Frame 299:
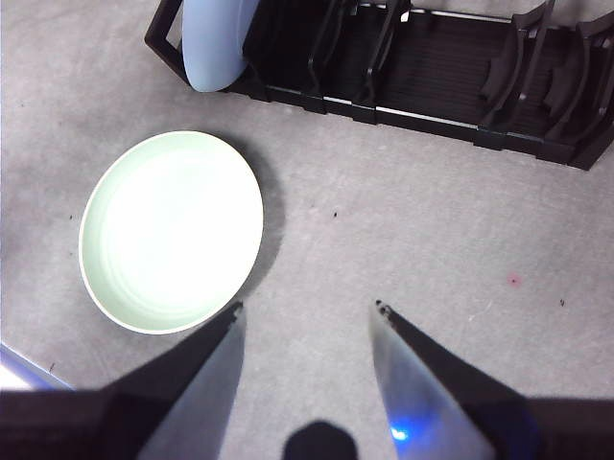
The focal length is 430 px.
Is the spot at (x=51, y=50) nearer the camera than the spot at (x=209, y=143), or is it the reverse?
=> spot at (x=209, y=143)
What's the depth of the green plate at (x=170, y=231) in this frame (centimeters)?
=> 44.5
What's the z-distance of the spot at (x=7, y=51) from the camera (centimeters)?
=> 57.6
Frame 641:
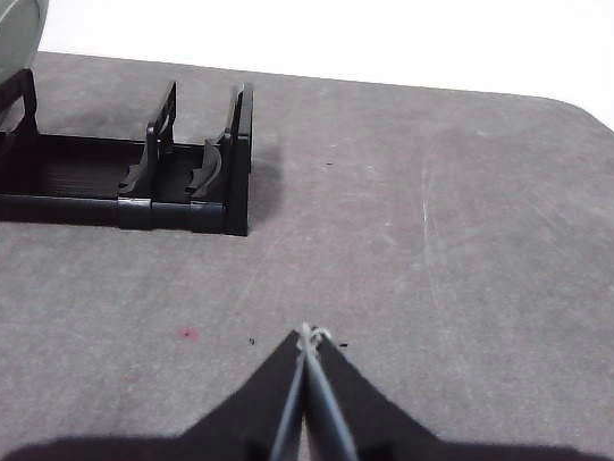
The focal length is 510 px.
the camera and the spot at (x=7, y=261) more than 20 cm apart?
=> yes
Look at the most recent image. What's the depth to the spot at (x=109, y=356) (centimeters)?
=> 26.9
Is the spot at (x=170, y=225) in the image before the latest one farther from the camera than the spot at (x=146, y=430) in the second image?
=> yes
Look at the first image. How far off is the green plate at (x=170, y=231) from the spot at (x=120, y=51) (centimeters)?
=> 24.3
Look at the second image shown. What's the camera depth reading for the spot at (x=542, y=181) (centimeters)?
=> 50.9
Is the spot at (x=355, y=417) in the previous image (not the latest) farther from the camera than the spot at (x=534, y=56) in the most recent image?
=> no
